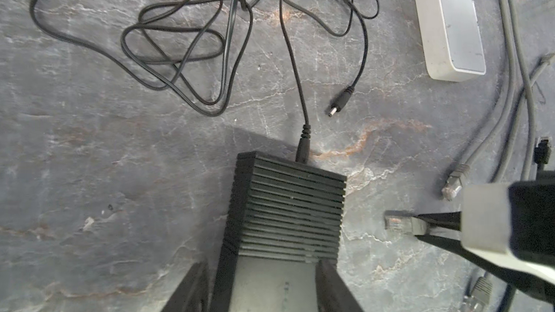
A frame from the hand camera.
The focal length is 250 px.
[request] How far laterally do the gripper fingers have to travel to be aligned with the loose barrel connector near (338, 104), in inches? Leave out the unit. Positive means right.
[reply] 2.6
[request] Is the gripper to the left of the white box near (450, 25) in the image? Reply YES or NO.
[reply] YES
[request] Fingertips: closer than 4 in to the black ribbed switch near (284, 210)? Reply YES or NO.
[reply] YES
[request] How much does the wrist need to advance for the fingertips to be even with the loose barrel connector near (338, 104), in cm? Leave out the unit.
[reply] 11.6
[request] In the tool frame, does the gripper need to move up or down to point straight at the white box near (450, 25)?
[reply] up
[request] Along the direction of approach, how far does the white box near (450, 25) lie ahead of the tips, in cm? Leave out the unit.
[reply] 20.2
